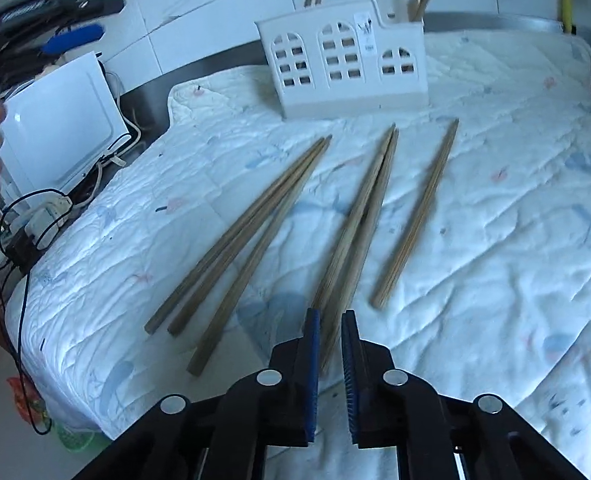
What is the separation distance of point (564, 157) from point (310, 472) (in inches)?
11.54

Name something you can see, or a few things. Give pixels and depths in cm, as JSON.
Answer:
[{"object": "quilted mat", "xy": [553, 211], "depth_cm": 15.0}, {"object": "white utensil holder", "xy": [347, 60], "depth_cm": 30.5}]

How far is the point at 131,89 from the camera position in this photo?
618mm

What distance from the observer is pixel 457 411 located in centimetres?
6.4

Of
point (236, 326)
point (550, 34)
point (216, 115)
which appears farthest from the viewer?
point (216, 115)

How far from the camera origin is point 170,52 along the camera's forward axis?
1.731 feet

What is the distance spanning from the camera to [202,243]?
0.764 feet

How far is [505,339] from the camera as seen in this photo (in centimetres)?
11.0

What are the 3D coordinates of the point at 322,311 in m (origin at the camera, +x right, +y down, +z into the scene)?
(0.014, 0.037, 0.155)

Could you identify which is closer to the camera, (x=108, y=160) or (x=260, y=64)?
(x=260, y=64)

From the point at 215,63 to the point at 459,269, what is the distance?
0.556 meters

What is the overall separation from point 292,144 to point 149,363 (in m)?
0.255

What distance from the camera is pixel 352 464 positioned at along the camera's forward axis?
0.095m

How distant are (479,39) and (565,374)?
17.86 inches

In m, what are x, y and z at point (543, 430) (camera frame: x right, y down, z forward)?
(0.094, 0.075, 0.073)

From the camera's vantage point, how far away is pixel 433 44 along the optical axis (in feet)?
1.181

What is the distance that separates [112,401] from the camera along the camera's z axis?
14.5 centimetres

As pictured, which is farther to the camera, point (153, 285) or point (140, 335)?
point (153, 285)
